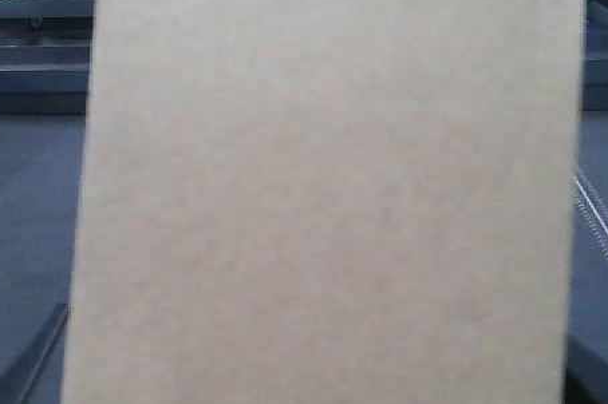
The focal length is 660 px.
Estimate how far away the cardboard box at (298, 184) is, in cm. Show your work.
True size: about 5.7 cm
Edge pixels: (83, 172), (571, 200)
Size in pixels = sqrt((571 - 83)^2 + (200 - 172)^2) = 489 px
Depth = focal length * true size / size in pixels = 660 * 5.7 / 489 = 7.7 cm
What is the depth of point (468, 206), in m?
0.075
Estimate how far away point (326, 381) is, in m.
0.077
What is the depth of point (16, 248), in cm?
68.2
